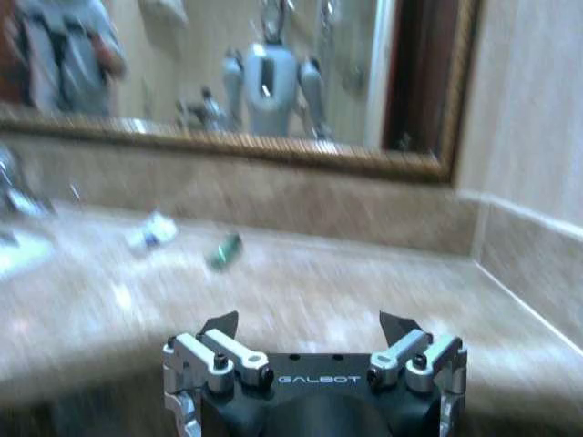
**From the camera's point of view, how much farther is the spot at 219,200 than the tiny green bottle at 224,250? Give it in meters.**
About 0.163 meters

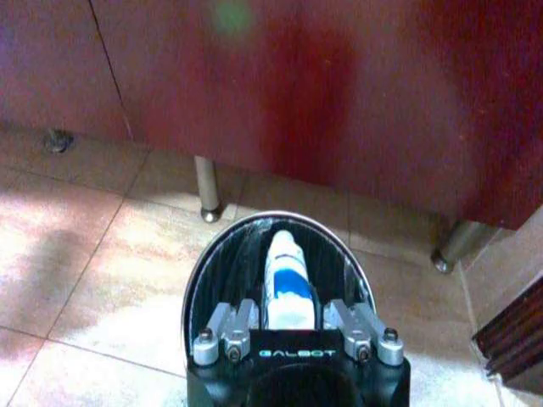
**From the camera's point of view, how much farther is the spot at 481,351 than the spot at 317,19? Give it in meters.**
About 0.203 meters

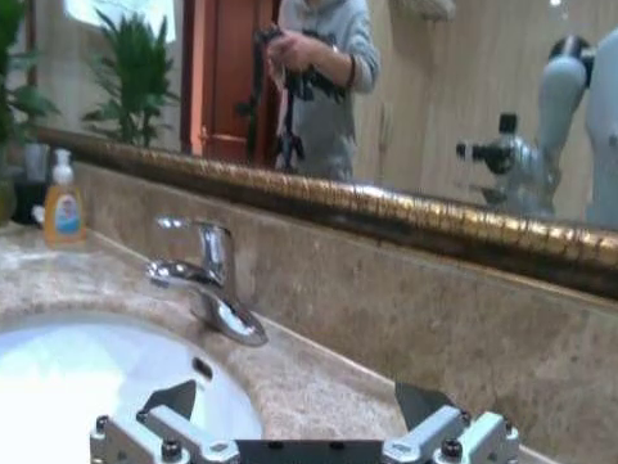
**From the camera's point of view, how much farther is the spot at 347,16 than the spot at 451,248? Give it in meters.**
About 0.789 meters

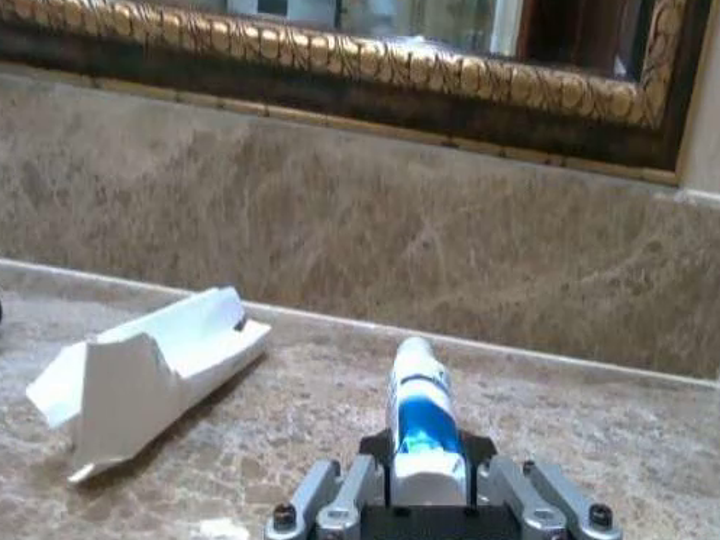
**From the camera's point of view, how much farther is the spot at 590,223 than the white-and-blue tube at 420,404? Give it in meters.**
About 0.182 meters

